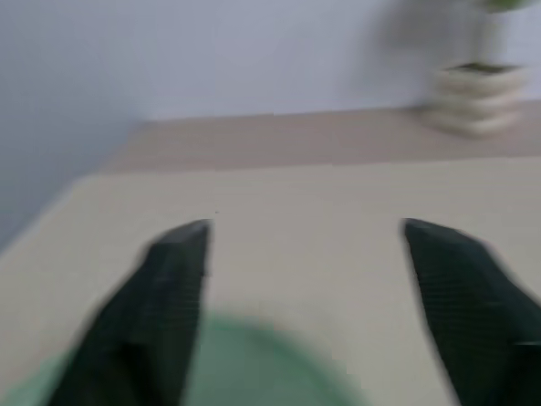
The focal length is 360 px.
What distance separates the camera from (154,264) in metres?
0.07

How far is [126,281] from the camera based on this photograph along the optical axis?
0.228 ft

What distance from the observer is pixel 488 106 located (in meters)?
0.45

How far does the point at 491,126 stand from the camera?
1.507 feet

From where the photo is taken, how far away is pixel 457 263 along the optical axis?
0.07 metres

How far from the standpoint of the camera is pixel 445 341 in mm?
77

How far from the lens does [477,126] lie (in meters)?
0.46

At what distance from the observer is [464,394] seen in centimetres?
7.1

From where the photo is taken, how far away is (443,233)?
0.09 metres

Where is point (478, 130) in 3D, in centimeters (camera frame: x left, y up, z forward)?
(-27.1, 9.4, 45.9)
